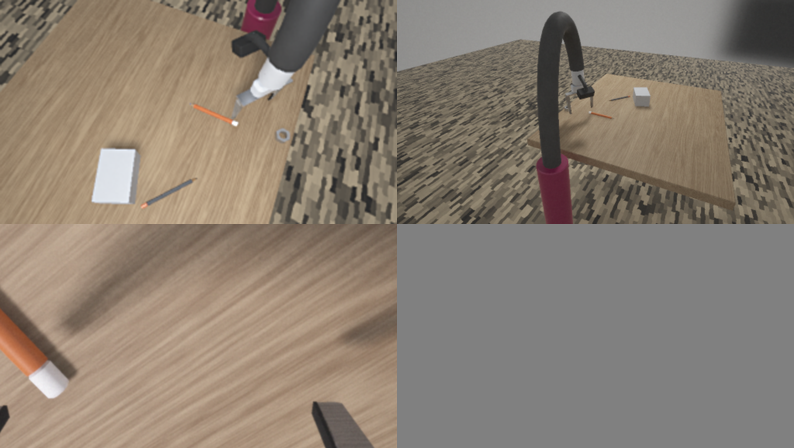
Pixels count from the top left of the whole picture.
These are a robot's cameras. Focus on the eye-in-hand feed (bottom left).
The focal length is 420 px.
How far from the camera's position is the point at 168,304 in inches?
5.30

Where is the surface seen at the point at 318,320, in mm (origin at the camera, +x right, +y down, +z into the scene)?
(38, -5, 134)

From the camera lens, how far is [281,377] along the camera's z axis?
0.472ft

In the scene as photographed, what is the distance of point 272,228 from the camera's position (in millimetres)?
122

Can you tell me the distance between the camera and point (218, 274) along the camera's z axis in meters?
0.129

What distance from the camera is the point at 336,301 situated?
0.131 metres

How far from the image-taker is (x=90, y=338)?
14.1 cm

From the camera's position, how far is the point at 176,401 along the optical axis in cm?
15.1

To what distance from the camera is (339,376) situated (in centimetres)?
14.3

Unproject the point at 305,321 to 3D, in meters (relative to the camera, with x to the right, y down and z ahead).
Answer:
(0.034, -0.005, 0.134)

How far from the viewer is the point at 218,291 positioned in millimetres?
132

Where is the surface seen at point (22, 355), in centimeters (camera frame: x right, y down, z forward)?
(-5.6, 0.6, 13.6)
